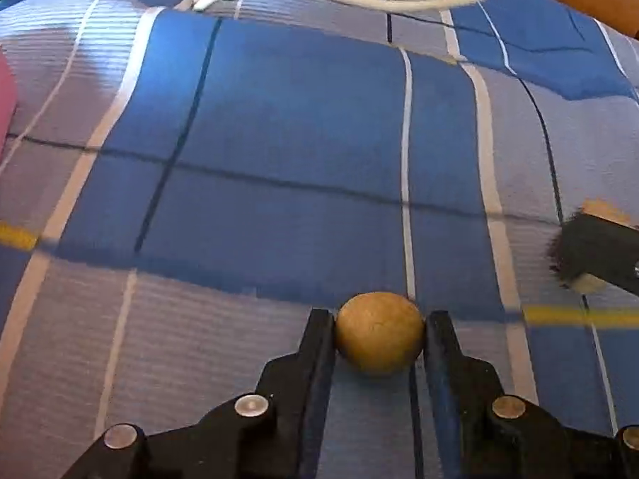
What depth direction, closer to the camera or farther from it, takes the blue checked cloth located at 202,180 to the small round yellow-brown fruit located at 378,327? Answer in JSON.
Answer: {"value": "closer"}
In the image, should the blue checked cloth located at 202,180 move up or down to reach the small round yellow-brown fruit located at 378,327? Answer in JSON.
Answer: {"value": "down"}
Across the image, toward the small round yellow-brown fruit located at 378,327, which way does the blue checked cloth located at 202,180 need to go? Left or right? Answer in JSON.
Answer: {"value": "right"}
